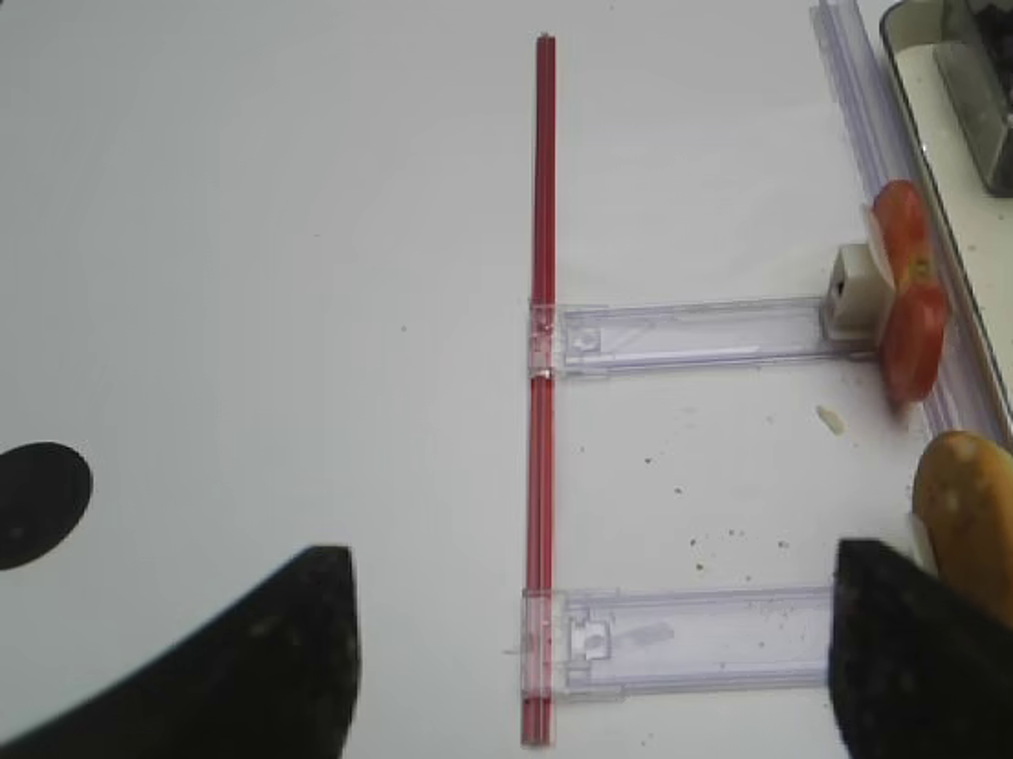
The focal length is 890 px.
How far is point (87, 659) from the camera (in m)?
0.346
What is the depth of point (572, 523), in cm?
36.2
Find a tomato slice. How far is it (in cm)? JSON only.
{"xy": [913, 334], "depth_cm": 34.2}
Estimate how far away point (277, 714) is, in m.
0.094
